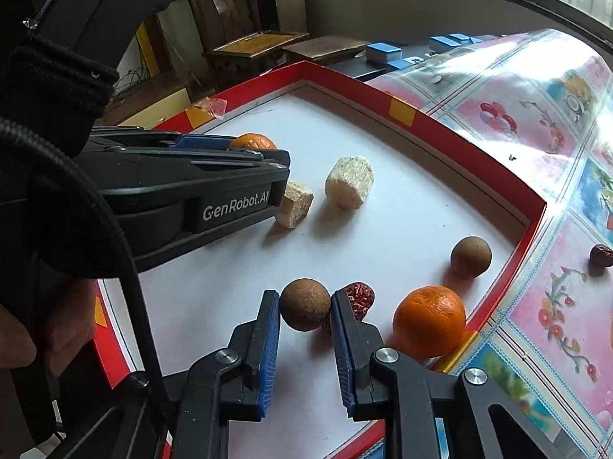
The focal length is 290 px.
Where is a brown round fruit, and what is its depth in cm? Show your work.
Location: (303, 301)
Edge pixels: (305, 278), (305, 331)
Span in pixels = 331 - 278 = 53 px
Real span ≈ 2.3 cm
Distance = focal length * real span / span in pixels = 290 * 2.3 / 53 = 12.6 cm
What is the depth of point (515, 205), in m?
0.167
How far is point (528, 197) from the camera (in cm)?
15.5
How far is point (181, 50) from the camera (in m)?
1.500
